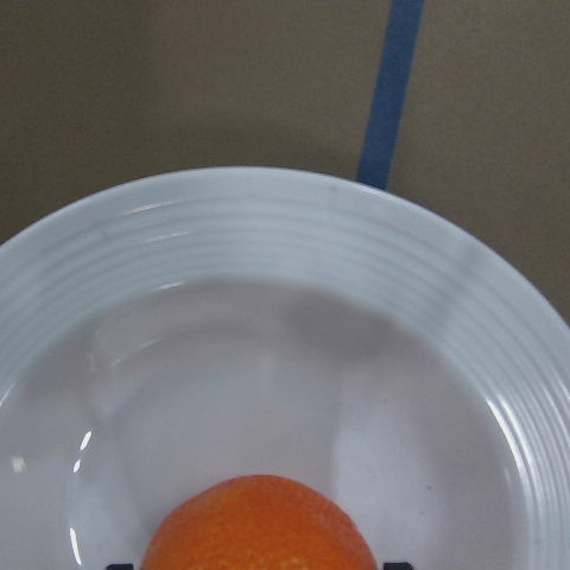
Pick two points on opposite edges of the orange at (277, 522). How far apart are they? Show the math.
Actual size ≈ 5.4 cm
Edge pixels: (162, 522), (353, 522)
Size in the image = 353 − 162 = 191 px
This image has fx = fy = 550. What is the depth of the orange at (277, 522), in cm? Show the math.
Distance = focal length × actual size / size in the image = 550 × 5.4 / 191 = 15.5 cm
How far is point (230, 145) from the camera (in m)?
0.179
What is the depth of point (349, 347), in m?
0.166
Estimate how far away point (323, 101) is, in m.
0.177
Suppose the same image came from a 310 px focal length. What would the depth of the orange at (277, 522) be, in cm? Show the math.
Distance = focal length × actual size / size in the image = 310 × 5.4 / 191 = 8.8 cm
